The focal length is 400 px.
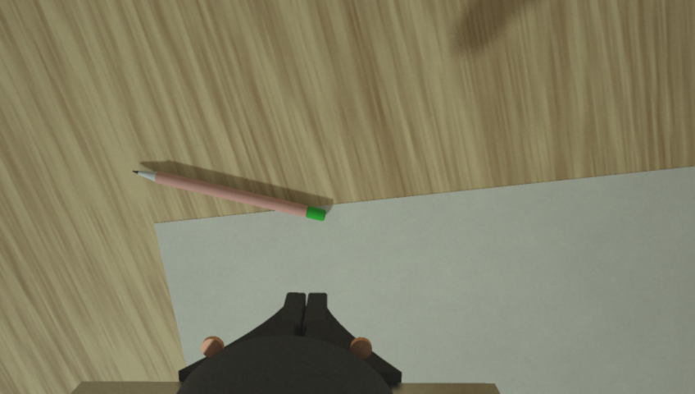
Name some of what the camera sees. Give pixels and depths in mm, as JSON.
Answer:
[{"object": "pen", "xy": [233, 194], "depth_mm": 232}]

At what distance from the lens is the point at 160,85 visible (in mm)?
223

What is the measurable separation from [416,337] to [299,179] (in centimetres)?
13.1

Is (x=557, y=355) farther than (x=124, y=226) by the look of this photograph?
Yes

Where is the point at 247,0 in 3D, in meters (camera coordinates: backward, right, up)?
(-0.215, -0.053, 0.105)

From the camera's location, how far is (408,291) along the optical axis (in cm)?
25.9

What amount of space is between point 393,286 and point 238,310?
101mm

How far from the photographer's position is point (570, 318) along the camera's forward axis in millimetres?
268

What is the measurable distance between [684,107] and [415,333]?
0.212 metres

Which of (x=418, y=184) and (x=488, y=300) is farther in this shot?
(x=488, y=300)

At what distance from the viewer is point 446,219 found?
248 millimetres

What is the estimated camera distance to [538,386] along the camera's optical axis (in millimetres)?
280

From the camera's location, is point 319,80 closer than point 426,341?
Yes

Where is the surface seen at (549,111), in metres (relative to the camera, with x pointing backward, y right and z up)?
(-0.235, 0.118, 0.050)

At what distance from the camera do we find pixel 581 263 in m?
0.258

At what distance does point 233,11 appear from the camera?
21.6 centimetres

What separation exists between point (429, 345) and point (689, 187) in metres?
0.190

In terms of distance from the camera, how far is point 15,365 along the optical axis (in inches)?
10.32
